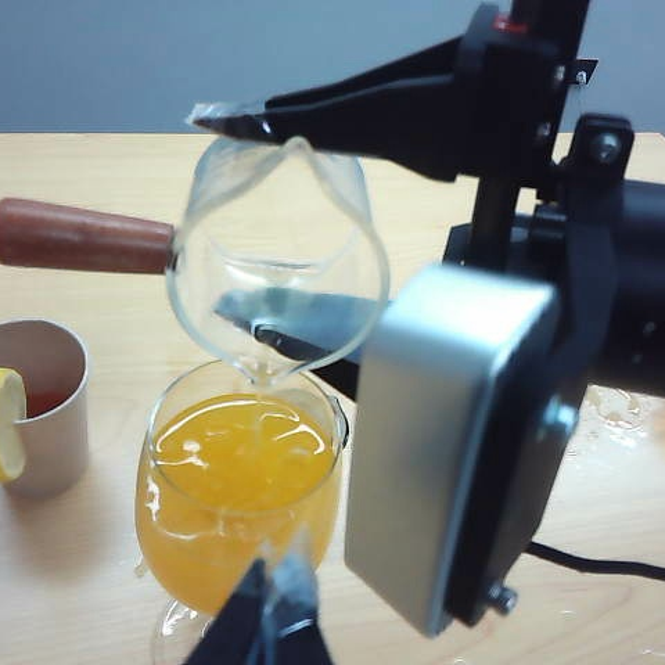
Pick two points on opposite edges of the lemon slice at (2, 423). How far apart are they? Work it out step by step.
Actual span ~ 5.5 cm
Endpoints: (2, 367), (2, 482)
Span in pixels = 482 - 367 = 115 px
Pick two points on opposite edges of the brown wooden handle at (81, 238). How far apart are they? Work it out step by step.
Actual span ~ 1.6 cm
Endpoints: (78, 269), (84, 209)
Span in pixels = sqrt((84 - 78)**2 + (269 - 209)**2) = 60 px
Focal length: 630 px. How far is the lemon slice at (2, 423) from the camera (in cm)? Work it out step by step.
Distance from the camera = focal length * actual span / span in pixels = 630 * 5.5 / 115 = 30.1 cm
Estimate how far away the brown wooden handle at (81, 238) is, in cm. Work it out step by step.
Distance from the camera = focal length * actual span / span in pixels = 630 * 1.6 / 60 = 16.8 cm
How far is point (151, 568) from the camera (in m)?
0.23
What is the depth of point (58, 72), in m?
1.58
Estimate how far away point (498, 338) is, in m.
0.09
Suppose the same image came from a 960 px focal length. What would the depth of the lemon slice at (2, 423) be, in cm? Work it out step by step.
Distance from the camera = focal length * actual span / span in pixels = 960 * 5.5 / 115 = 45.9 cm
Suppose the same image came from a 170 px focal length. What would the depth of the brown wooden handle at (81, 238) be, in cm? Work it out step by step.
Distance from the camera = focal length * actual span / span in pixels = 170 * 1.6 / 60 = 4.5 cm
